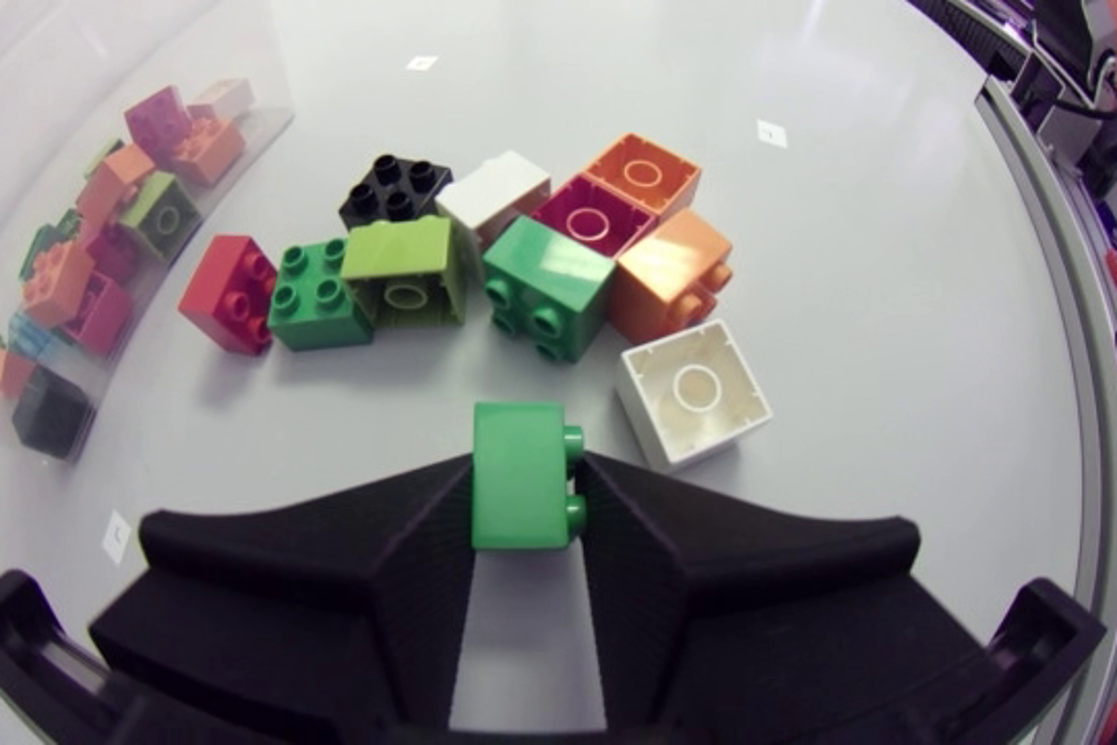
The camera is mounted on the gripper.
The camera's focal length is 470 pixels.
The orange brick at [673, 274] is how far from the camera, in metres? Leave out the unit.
0.120

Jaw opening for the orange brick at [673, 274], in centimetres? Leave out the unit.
2.7

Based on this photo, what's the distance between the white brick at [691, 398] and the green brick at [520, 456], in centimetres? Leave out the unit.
4.9

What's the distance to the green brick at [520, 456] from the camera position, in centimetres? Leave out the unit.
9.7

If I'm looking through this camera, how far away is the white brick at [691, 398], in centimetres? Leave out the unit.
11.5

